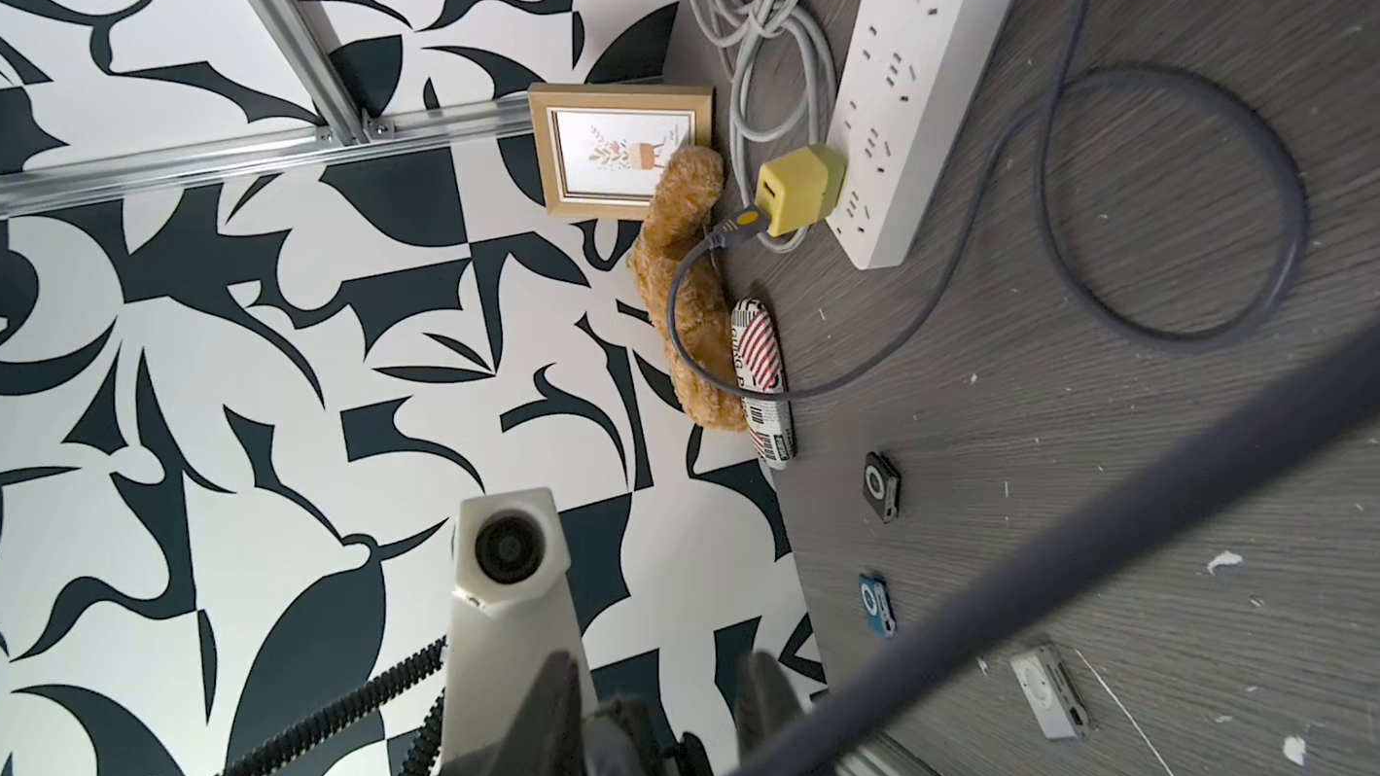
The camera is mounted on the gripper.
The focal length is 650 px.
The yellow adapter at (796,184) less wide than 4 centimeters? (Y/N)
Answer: N
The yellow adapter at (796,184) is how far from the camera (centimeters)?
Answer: 37.7 centimeters
